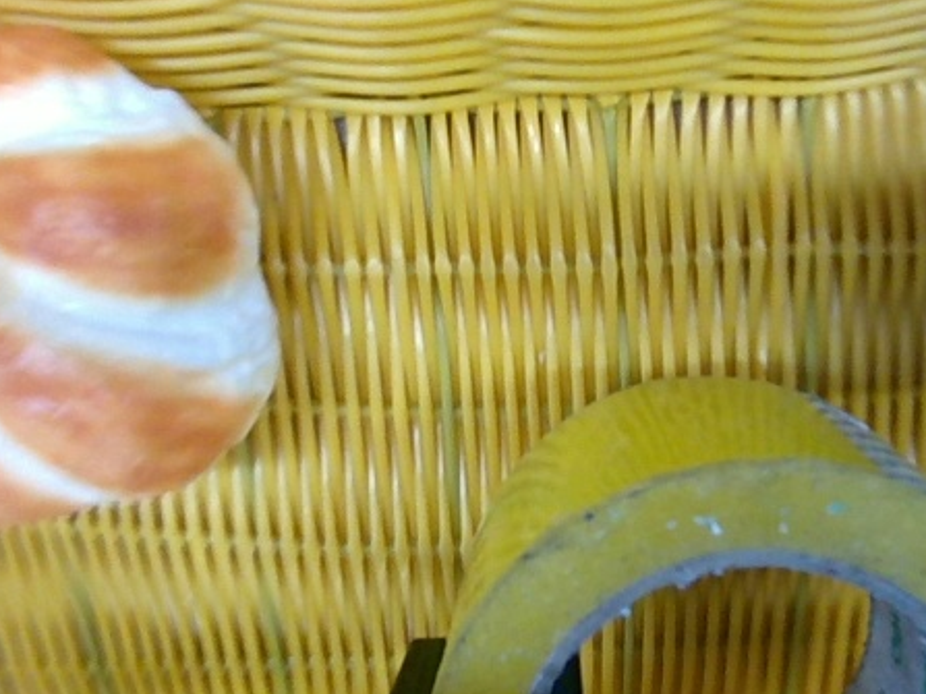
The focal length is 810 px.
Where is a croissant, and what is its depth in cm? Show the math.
Location: (94, 355)
Edges: (75, 36), (75, 510)
Span in the image = 510 - 36 = 474 px
True span: about 8.6 cm
Depth = focal length * true span / span in the image = 810 * 8.6 / 474 = 14.7 cm
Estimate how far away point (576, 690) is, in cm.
14.1
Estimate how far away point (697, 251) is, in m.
0.180
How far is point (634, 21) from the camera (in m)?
0.148
